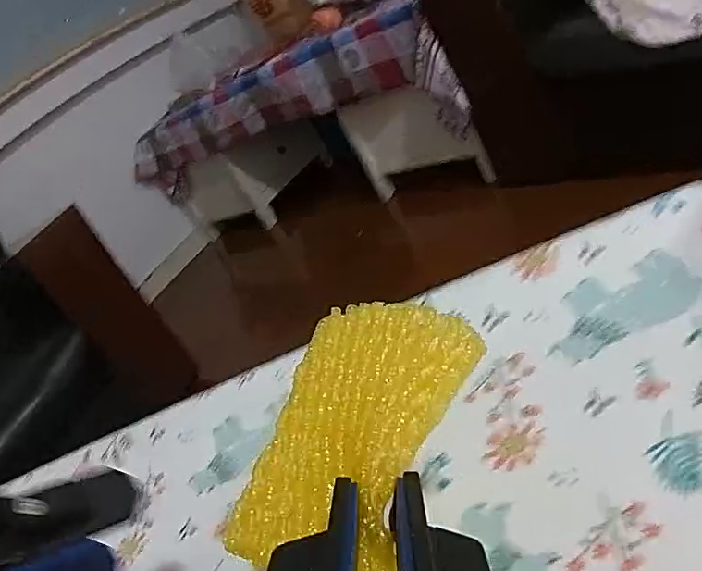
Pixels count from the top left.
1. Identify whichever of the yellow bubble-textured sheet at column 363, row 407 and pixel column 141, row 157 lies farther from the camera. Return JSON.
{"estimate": "pixel column 141, row 157"}
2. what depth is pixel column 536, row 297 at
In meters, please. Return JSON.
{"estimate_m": 0.226}
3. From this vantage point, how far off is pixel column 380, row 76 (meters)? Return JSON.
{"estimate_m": 1.378}
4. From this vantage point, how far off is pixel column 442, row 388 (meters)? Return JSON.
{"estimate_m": 0.126}
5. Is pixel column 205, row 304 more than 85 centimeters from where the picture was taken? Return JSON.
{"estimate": true}
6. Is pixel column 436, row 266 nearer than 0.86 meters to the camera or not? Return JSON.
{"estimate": false}
